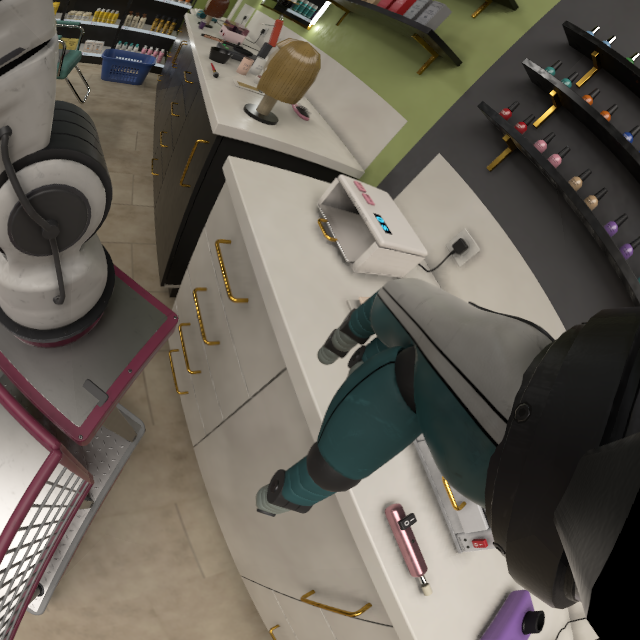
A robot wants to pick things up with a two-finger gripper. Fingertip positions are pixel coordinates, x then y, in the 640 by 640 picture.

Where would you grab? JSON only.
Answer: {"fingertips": [[389, 555], [416, 534]]}

